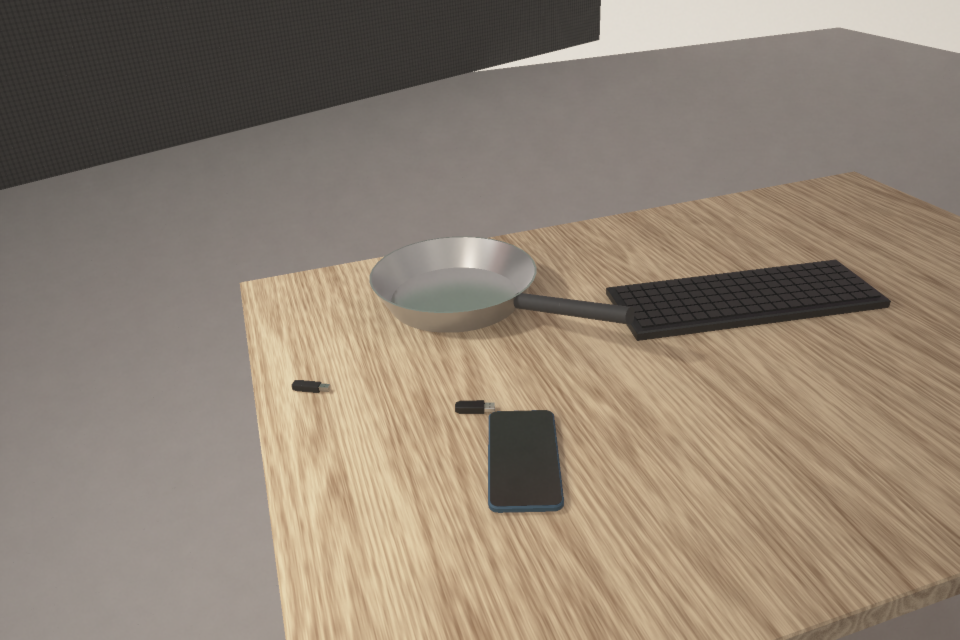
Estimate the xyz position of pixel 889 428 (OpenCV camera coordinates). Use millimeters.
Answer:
(442, 117, 816)

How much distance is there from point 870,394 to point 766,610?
1.173 ft

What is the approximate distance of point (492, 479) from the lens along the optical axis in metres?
0.763

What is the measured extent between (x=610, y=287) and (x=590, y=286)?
4.2 centimetres

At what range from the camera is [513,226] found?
113.82 inches

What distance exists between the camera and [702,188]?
10.301 ft

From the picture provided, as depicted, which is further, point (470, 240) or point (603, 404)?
point (470, 240)

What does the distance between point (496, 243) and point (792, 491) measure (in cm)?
58.6

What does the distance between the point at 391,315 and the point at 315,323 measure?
10.7cm

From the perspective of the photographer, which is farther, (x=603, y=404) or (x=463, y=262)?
(x=463, y=262)

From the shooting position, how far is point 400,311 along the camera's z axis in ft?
3.334

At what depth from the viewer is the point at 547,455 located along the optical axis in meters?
0.791

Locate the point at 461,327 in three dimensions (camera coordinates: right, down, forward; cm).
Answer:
(-2.5, 1.0, 101.7)

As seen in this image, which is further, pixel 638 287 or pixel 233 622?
pixel 233 622

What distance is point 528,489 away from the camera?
0.749m

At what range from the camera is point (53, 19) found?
341.9cm

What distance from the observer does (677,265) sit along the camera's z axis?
1168 millimetres
